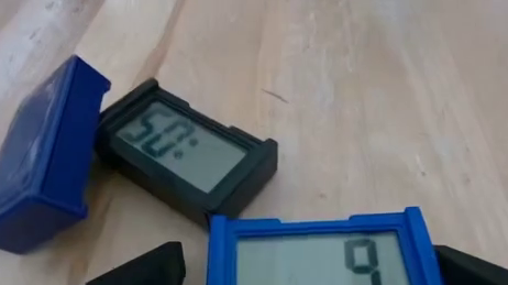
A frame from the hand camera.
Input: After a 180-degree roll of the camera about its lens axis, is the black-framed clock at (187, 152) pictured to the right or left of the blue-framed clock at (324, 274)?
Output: right
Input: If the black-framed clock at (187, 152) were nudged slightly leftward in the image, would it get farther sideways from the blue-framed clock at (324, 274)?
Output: yes
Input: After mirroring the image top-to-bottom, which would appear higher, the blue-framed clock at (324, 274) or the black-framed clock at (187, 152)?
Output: the blue-framed clock
